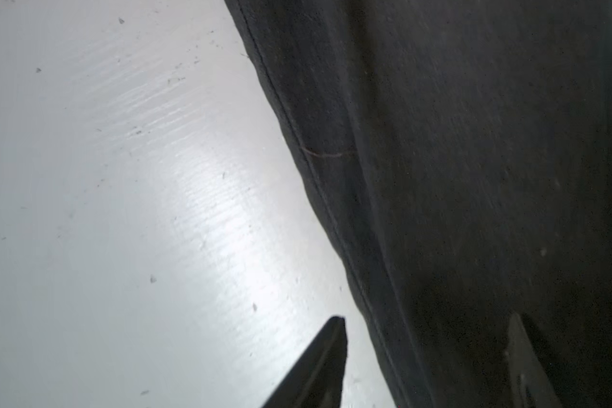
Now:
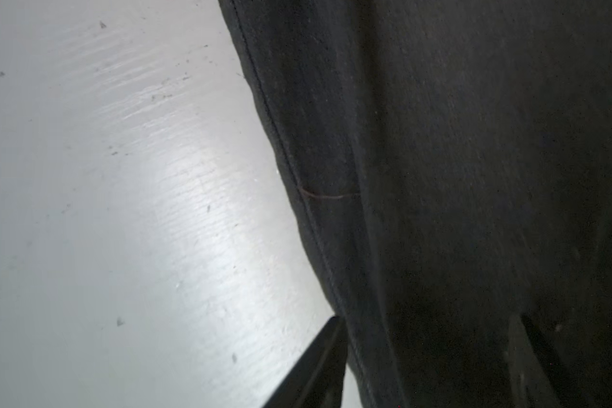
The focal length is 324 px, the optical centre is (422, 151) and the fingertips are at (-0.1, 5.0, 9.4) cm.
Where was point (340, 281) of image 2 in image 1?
[344, 229]
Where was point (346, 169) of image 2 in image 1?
[344, 130]
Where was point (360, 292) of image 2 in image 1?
[363, 239]
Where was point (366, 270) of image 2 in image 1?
[367, 220]
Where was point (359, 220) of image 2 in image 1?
[357, 174]
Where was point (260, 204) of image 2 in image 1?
[269, 169]
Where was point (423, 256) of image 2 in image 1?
[417, 199]
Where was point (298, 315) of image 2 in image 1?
[309, 266]
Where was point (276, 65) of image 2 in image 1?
[275, 41]
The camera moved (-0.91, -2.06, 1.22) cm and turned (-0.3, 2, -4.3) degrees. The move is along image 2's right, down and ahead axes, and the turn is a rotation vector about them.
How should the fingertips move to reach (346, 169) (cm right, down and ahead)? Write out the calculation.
In image 1: (344, 130)
Lens distortion: small
Without the rotation = (344, 130) rotated by (0.3, -2, 4.3) degrees = (334, 122)
Parallax in y = 122 − 169 = -47 px
Pixels from centre = 122 − 151 = -29 px
Depth = (focal length × move down − pixels from centre × move ahead) / parallax = (324 × (-2.06) − (-29) × 1.22) / (-47) = (-667.44 − (-35.38)) / (-47) = -632.06 / (-47) = 13.4 cm
Right of the camera = (x − centre x) × depth / focal length = (346 − 422) × 13.4 / 324 = -3.1 cm
Down from the camera = (y − centre y) × depth / focal length = (169 − 151) × 13.4 / 324 = 0.7 cm
From the fingertips = (right, down, depth) − fingertips = (-3.1, 0.7, 13.4) − (-0.1, 5.0, 9.4) = (-3.0, -4.3, 4.0) cm
Between the fingers? no
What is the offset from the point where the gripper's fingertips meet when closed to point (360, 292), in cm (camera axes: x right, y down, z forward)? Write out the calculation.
In image 1: (363, 239)
Lens distortion: small
Without the rotation = (363, 239) rotated by (0.3, -2, 4.3) degrees = (345, 233)
Parallax in y = 233 − 292 = -59 px
Pixels from centre = 233 − 151 = 82 px
Depth = (focal length × move down − pixels from centre × move ahead) / parallax = (324 × (-2.06) − 82 × 1.22) / (-59) = (-667.44 − 100.04) / (-59) = -767.48 / (-59) = 13.0 cm
Right of the camera ≈ -2.5 cm
Down from the camera ≈ 5.3 cm
From the fingertips = (right, down, depth) − fingertips = (-2.5, 5.3, 13.0) − (-0.1, 5.0, 9.4) = (-2.4, 0.3, 3.6) cm
Between the fingers? no
